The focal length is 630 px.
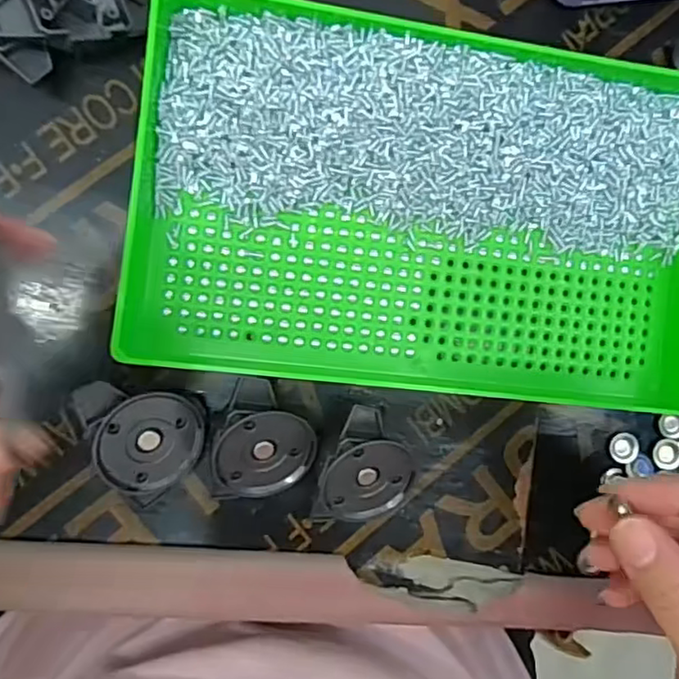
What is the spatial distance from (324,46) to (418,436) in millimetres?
174

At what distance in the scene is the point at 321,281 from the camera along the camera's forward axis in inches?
10.81

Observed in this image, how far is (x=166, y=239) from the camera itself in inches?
10.56

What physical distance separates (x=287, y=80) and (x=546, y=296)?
0.480 feet

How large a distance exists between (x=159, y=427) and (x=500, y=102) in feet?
0.633

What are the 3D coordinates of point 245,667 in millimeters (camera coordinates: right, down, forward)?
(-41, 146, 290)

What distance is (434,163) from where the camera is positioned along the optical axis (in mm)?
260

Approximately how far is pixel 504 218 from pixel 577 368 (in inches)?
3.07

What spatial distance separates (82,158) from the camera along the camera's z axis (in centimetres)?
27.8

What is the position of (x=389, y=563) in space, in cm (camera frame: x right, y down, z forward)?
(2.4, 10.3, 29.3)

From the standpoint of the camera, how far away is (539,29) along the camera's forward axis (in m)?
0.292

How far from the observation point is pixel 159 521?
11.17 inches

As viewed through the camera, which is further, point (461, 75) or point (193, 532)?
point (193, 532)

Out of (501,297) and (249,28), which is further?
(501,297)

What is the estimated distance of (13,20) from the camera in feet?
0.802

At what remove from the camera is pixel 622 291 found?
0.286 meters

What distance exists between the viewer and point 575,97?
259 millimetres

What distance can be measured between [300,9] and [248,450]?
0.594ft

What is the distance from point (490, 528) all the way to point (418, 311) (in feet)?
0.365

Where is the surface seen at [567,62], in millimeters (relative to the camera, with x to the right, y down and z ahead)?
(99, -120, 262)
